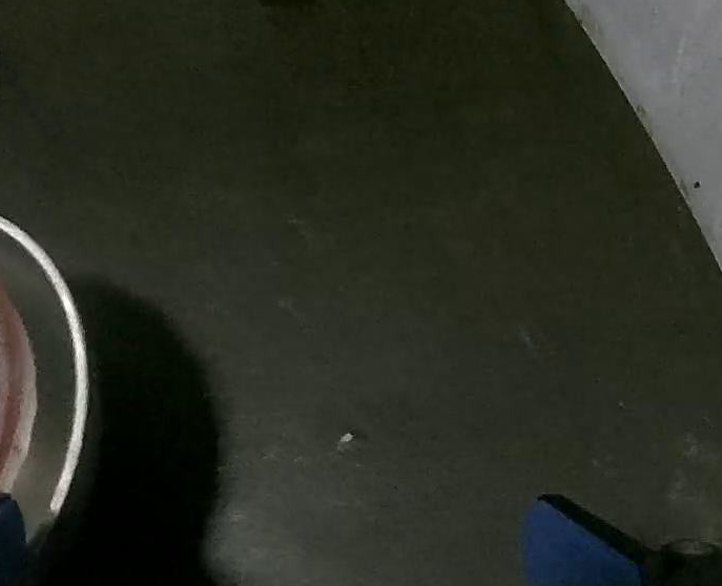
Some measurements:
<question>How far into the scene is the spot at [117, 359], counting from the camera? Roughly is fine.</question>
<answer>roughly 227 millimetres</answer>
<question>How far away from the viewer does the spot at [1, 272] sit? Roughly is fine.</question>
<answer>roughly 183 millimetres</answer>
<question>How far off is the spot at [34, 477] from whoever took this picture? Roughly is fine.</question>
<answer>roughly 163 millimetres</answer>
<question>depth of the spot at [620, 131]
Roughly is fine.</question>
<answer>roughly 266 millimetres</answer>
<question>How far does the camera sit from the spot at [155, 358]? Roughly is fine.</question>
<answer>roughly 227 millimetres</answer>
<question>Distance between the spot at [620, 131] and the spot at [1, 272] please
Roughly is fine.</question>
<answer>roughly 209 millimetres</answer>
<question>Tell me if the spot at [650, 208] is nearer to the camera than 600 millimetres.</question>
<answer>yes</answer>
